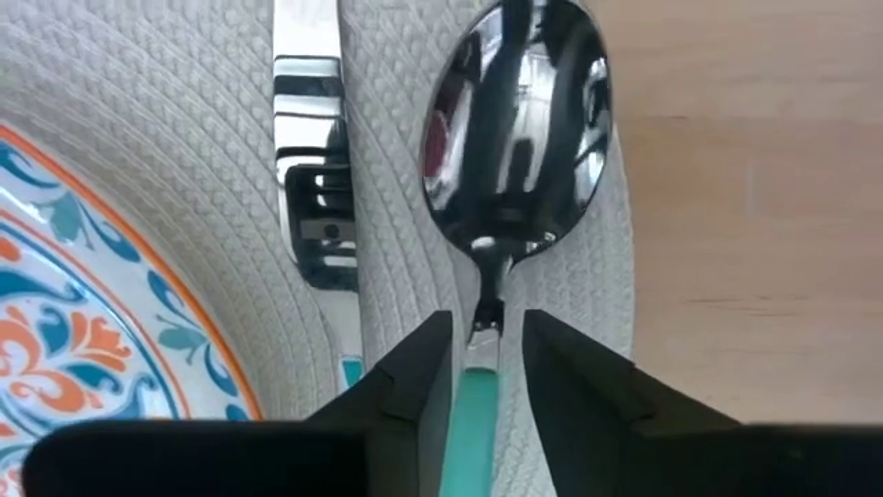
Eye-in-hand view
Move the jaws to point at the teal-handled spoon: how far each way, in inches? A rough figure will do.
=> right by 0 inches, then up by 2 inches
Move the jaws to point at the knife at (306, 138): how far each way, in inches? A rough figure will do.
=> left by 2 inches, then up by 2 inches
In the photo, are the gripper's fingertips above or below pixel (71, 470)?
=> above
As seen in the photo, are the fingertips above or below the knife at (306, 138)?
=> below
